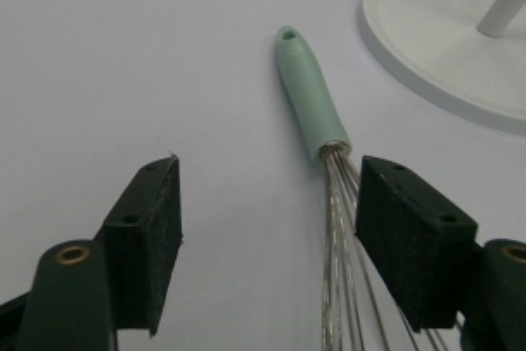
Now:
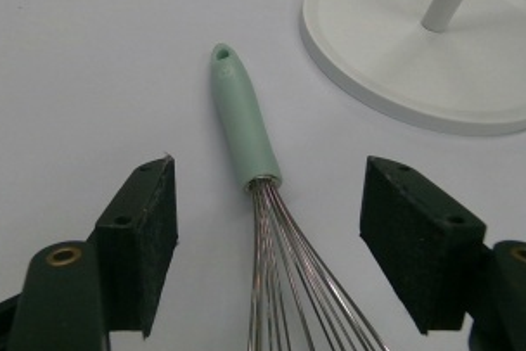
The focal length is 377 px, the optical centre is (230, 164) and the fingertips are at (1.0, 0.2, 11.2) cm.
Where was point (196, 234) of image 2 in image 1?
[254, 205]
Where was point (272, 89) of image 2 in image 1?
[332, 73]
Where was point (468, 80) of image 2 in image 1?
[522, 83]
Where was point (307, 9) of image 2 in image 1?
[366, 5]
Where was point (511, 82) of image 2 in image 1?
out of view
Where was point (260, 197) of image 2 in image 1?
[330, 164]
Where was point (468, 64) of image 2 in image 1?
[522, 69]
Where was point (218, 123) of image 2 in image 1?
[281, 99]
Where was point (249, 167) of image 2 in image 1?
[319, 135]
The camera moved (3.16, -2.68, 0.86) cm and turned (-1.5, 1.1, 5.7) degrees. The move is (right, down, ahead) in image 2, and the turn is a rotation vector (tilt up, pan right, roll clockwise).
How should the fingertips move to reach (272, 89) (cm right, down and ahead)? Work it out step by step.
In image 1: (332, 73)
Lens distortion: small
Corrected for the turn = (332, 73) rotated by (1.5, -1.1, -5.7) degrees = (315, 54)
Disparity in x = 315 - 272 = 43 px
Pixels from centre = 315 - 230 = 85 px
Depth = (focal length * move right - pixels from centre * move ahead) / disparity = (377 * 3.16 - 85 * 0.86) / 43 = (1191.32 - 73.1) / 43 = 1118.22 / 43 = 26.0 cm
Right of the camera = (x - centre x) * depth / focal length = (272 - 230) * 26.0 / 377 = 2.9 cm
Down from the camera = (y - centre y) * depth / focal length = (89 - 164) * 26.0 / 377 = -5.2 cm
Offset = (right, down, depth) - fingertips = (2.9, -5.2, 26.0) - (1.0, 0.2, 11.2) = (1.9, -5.4, 14.8) cm
Between the fingers? no
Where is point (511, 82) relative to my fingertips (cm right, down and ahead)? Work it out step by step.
In image 1: out of view, so can't triangulate
Depth ~ 26.5 cm
Right of the camera ~ 20.0 cm
Down from the camera ~ -5.9 cm
Offset = (right, down, depth) - fingertips = (20.0, -5.9, 26.5) - (1.0, 0.2, 11.2) = (19.0, -6.1, 15.3) cm
Between the fingers? no
